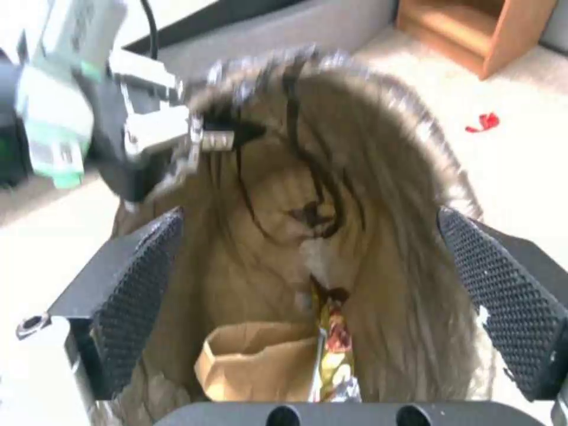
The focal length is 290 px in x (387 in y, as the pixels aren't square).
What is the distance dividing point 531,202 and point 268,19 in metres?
0.747

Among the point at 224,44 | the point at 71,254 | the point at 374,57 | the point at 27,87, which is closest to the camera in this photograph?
the point at 27,87

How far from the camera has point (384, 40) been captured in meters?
1.099

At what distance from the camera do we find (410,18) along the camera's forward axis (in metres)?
1.102

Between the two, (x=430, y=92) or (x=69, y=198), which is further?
(x=430, y=92)

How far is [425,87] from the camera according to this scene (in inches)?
36.36

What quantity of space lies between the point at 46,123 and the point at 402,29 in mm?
1256

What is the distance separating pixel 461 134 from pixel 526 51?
495 millimetres

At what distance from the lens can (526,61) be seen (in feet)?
3.163

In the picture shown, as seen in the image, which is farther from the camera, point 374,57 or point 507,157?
point 374,57

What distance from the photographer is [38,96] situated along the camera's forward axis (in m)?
0.167

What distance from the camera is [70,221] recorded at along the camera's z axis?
0.656 m

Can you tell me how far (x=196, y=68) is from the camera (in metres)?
0.785

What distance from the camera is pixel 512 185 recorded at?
0.681 metres

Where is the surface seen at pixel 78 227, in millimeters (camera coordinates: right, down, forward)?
(-467, 28, 648)

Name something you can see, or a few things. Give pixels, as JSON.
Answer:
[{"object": "wrapper", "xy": [335, 348]}, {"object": "tan paper bag", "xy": [261, 360]}]

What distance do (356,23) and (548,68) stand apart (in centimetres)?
63.1

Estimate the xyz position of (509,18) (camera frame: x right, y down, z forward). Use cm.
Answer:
(67.7, -43.7, 86.2)
